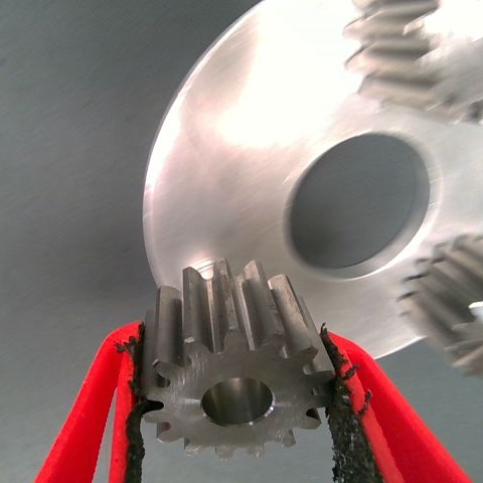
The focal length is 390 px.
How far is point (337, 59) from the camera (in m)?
0.107
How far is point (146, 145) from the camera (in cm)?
11.7
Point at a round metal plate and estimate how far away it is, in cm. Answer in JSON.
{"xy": [270, 100], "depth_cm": 11.0}
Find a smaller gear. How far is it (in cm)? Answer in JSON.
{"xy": [238, 369], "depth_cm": 7.9}
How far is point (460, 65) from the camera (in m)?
0.086
